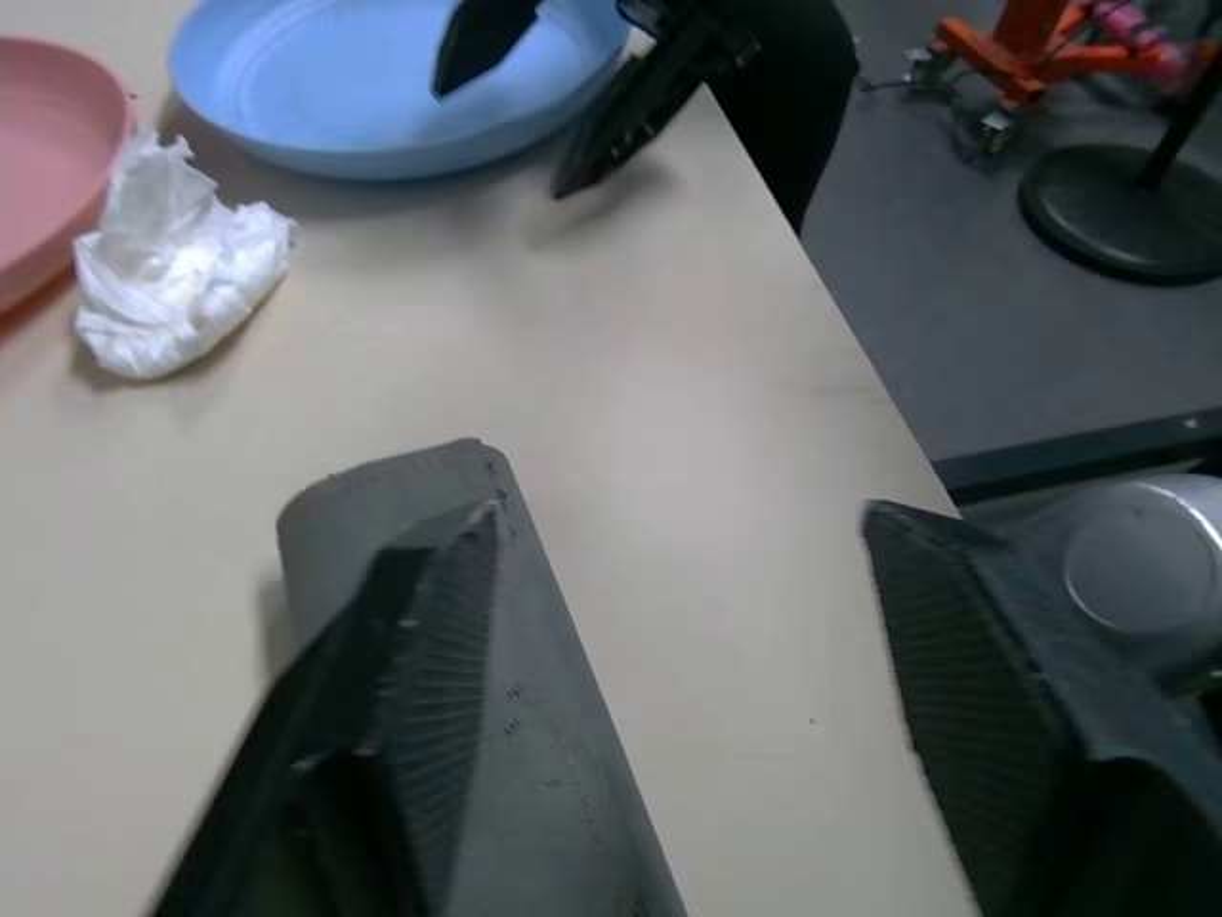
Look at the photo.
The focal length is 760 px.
The white tissue measures 0.055 m across.
Measured from the camera, the pink plate near (69, 119) is 0.309 m away.
